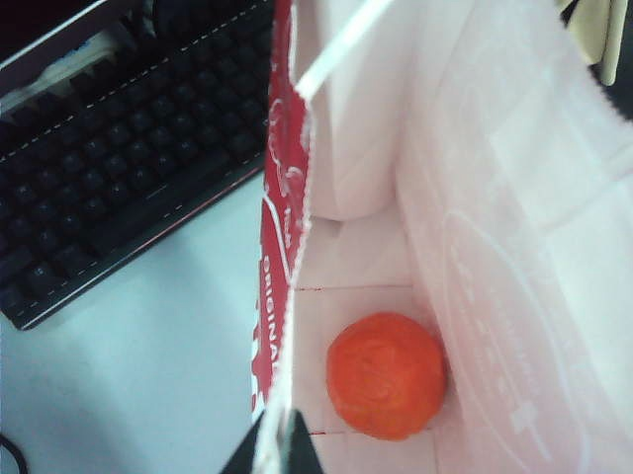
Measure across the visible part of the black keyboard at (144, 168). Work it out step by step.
Real size ≈ 14.1 cm
Endpoints: (79, 74), (181, 221)
Size in the image = √((181 − 79)² + (221 − 74)²) = 179 px
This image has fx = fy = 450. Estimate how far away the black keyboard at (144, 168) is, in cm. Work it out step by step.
Depth = focal length × real size ÷ size in the image = 450 × 14.1 ÷ 179 = 35.4 cm
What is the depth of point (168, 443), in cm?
31.3
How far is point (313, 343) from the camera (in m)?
0.272
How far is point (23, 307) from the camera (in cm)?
31.7
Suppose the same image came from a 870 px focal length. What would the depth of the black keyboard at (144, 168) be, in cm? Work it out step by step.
Depth = focal length × real size ÷ size in the image = 870 × 14.1 ÷ 179 = 68.5 cm
